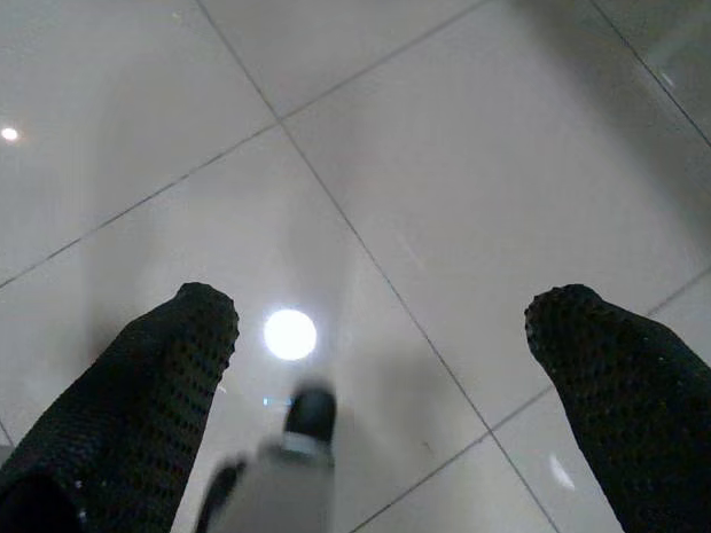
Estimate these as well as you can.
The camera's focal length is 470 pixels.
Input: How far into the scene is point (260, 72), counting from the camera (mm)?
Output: 698 millimetres
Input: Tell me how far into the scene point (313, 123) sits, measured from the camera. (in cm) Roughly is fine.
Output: 69 centimetres
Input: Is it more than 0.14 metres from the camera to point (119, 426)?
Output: no
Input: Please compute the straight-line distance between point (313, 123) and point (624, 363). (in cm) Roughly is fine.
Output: 66 centimetres
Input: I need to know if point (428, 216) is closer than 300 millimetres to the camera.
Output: no
